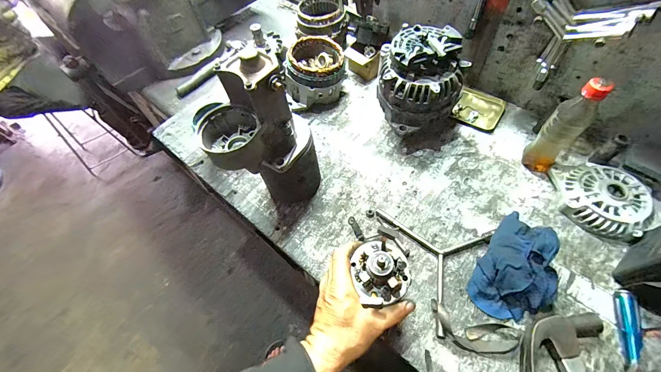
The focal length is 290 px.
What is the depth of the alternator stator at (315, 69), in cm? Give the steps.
Endpoints: (310, 36), (310, 108)
True span ~ 17.2 cm
Span in pixels = 108 - 36 = 72 px
Depth = focal length * true span / span in pixels = 290 * 17.2 / 72 = 69.3 cm
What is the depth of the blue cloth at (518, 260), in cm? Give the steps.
Endpoints: (544, 227), (500, 320)
True span ~ 15.7 cm
Span in pixels = sqrt((544 - 500)**2 + (320 - 227)**2) = 103 px
Depth = focal length * true span / span in pixels = 290 * 15.7 / 103 = 44.2 cm
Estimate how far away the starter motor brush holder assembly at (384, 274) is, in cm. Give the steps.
Endpoints: (380, 240), (380, 308)
True span ~ 8.3 cm
Span in pixels = 308 - 240 = 68 px
Depth = focal length * true span / span in pixels = 290 * 8.3 / 68 = 35.4 cm
